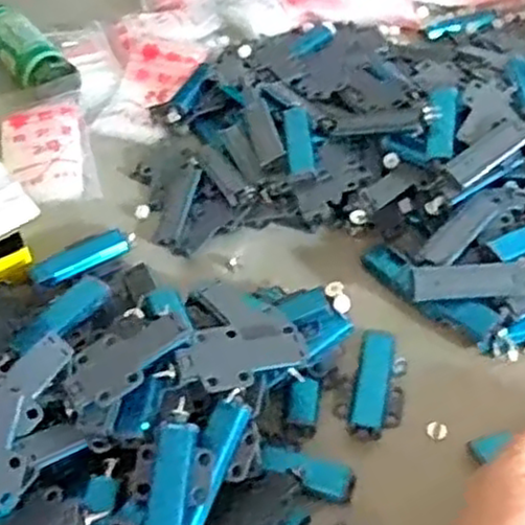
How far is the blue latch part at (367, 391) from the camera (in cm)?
48.6
